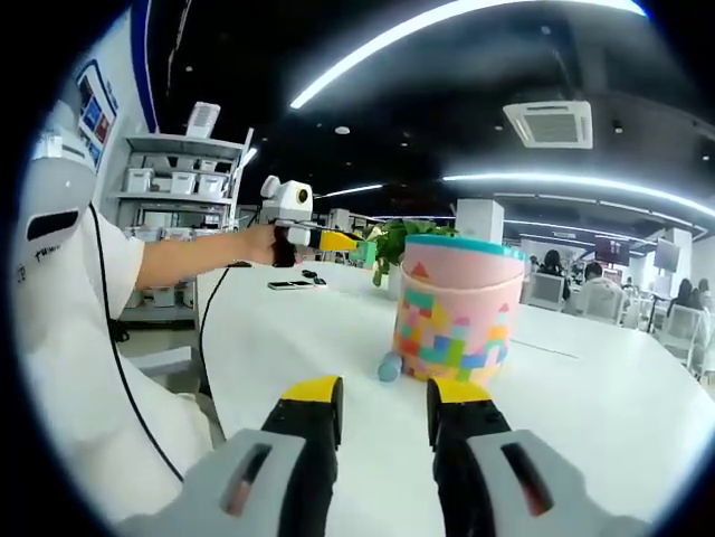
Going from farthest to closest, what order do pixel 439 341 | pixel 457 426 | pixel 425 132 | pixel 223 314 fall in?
pixel 425 132 → pixel 223 314 → pixel 439 341 → pixel 457 426

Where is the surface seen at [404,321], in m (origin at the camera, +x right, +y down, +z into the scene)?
(0.042, 0.070, 0.336)

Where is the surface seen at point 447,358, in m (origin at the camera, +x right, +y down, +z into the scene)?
(0.095, 0.114, 0.288)

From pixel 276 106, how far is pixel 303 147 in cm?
133.0

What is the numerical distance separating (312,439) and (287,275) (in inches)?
43.60

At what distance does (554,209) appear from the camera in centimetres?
448.4

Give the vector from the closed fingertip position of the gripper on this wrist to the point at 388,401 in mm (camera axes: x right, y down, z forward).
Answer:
(3, 99, 126)

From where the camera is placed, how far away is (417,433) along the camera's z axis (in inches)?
7.70

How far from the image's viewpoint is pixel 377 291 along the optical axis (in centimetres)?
95.9

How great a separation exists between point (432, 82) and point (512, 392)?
8.654ft

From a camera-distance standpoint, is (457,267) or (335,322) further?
(335,322)

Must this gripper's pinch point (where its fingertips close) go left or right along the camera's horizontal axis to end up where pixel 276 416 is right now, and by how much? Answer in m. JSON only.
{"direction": "left", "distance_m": 0.048}

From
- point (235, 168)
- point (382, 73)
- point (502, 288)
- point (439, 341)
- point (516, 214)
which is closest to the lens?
point (502, 288)

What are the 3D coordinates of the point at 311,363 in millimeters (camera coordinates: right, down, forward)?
(-96, 133, 321)

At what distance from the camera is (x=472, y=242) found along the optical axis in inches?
10.60

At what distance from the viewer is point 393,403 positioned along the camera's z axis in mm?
248

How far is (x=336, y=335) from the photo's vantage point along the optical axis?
450mm

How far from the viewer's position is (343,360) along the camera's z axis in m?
0.34

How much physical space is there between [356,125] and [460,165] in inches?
75.35

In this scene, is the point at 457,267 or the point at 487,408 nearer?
the point at 487,408

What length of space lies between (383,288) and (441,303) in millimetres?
758

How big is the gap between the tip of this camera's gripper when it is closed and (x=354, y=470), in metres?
0.11

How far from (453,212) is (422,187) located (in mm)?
982

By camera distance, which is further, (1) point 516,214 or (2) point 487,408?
(1) point 516,214

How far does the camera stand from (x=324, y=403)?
0.269 ft

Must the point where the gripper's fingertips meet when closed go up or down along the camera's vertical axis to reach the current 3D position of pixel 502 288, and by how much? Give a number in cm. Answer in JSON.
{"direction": "up", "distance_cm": 3.7}

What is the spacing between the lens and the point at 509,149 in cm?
262.9
